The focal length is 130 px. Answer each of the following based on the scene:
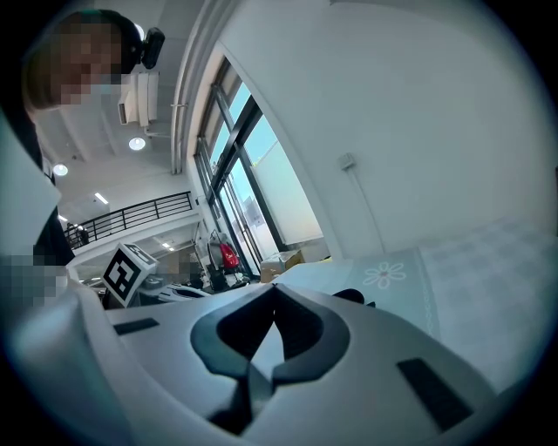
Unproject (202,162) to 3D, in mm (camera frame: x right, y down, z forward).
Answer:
(-2206, -1710, 3335)

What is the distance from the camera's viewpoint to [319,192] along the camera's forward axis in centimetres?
88.8

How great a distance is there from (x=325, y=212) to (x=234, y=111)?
7.450ft

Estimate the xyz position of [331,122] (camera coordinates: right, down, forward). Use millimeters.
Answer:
(325, -609, 667)

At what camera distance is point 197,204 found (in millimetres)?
3667

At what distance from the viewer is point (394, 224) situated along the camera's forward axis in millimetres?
593

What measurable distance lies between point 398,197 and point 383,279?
474 mm

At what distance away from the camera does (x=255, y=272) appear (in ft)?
9.177

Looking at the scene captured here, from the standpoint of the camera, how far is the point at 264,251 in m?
2.258

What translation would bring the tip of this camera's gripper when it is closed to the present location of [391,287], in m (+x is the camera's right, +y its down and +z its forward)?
(0.330, 0.135, 0.179)

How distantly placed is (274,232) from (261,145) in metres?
1.203

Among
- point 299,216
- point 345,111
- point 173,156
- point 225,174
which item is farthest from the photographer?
point 173,156

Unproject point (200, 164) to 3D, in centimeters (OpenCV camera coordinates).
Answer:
(-243.2, -176.8, 354.3)

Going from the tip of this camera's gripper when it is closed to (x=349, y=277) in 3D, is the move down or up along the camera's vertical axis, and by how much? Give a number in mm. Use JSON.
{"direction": "down", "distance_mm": 165}

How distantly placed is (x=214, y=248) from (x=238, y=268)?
718 millimetres

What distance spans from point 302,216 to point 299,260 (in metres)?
0.477

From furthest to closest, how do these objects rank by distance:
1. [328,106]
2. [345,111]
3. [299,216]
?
[299,216]
[328,106]
[345,111]

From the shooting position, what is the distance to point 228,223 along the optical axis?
9.805 ft

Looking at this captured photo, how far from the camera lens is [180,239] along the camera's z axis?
14.174 feet

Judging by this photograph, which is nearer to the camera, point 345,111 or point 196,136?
point 345,111

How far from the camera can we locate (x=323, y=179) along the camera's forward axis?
83.7 cm

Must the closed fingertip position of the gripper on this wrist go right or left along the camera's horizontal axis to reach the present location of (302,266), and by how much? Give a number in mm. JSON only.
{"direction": "right", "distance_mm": 159}

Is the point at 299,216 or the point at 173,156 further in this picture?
the point at 173,156

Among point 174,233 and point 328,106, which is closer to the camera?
point 328,106

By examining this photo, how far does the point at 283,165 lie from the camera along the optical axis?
1418mm

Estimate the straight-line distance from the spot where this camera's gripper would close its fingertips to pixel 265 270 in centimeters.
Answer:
143.3

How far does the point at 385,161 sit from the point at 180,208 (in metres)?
5.257
